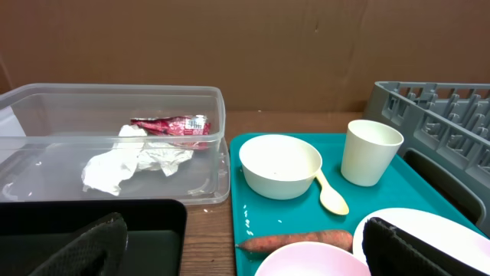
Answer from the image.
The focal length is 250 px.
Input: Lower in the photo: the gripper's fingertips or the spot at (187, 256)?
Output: The spot at (187, 256) is lower in the photo.
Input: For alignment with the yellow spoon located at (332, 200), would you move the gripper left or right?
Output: My answer: right.
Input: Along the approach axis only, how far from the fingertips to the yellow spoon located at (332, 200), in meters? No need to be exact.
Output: About 0.20 m.
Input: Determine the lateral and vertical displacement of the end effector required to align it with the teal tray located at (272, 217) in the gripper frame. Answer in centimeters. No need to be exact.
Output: The alignment correction needed for the teal tray located at (272, 217) in gripper coordinates is 4 cm right and 16 cm down.
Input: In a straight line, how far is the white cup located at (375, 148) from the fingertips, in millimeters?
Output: Around 298 mm to the white cup located at (375, 148).
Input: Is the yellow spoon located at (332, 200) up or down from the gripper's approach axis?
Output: In the gripper's frame, the vertical direction toward the yellow spoon located at (332, 200) is down.
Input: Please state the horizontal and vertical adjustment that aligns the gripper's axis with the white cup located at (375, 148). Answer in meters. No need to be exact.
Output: To line the gripper up with the white cup located at (375, 148) in its own frame, it should move 0.18 m right and 0.09 m down.
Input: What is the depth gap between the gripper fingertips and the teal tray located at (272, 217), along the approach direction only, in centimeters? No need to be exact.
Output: Approximately 17 cm.
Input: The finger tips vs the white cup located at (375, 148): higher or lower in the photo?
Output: In the photo, the finger tips appear lower than the white cup located at (375, 148).
